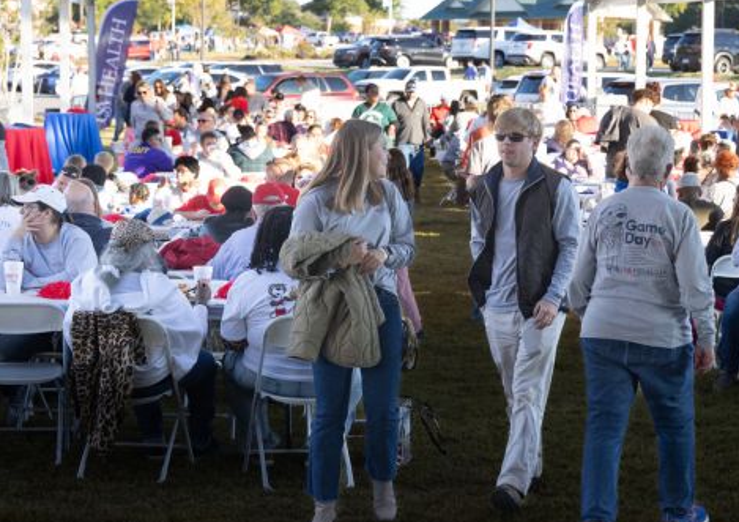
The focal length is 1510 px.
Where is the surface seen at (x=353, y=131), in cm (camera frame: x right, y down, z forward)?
(-6, -46, 534)

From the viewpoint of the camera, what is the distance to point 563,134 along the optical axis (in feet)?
48.4

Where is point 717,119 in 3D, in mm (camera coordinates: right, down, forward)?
(5477, -2229, 23564)

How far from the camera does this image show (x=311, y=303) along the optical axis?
538cm

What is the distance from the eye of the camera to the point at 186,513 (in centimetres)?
611

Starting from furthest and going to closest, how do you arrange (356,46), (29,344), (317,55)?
(317,55) > (356,46) > (29,344)

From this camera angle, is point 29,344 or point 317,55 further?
point 317,55

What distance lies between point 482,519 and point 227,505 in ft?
3.47

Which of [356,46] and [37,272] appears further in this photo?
[356,46]

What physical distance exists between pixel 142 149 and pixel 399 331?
11.4 meters

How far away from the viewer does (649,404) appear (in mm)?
5436

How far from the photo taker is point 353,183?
17.6ft

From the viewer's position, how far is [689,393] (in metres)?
5.43

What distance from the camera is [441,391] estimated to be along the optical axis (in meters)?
8.58

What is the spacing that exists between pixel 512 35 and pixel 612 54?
15.9 meters

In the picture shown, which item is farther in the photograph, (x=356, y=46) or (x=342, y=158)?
(x=356, y=46)

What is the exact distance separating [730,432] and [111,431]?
3.15 metres

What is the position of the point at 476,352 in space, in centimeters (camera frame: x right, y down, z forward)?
(70, 59, 983)

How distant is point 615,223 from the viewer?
529 centimetres

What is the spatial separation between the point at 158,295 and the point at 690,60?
42.5 meters

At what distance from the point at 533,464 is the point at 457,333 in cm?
450

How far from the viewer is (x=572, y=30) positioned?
25123mm

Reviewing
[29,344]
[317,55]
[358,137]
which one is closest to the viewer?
[358,137]
